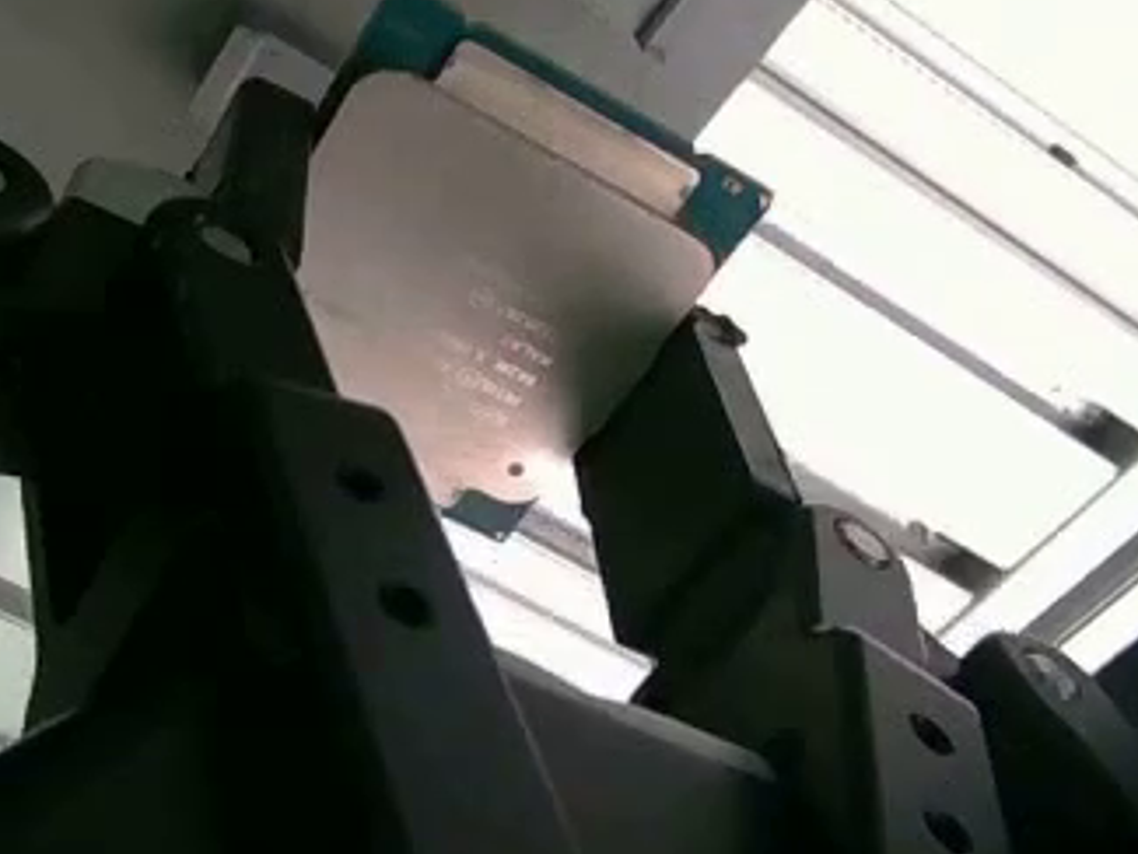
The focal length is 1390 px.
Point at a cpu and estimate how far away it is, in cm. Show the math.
Location: (509, 285)
Edge pixels: (315, 129), (639, 375)
Size in pixels = sqrt((639 - 315)^2 + (375 - 129)^2) = 407 px
Physical size ≈ 4.3 cm
Depth = focal length * physical size / size in pixels = 1390 * 4.3 / 407 = 14.7 cm
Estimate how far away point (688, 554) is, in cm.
13.0
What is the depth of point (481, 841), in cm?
6.4
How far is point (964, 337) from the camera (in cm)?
25.9
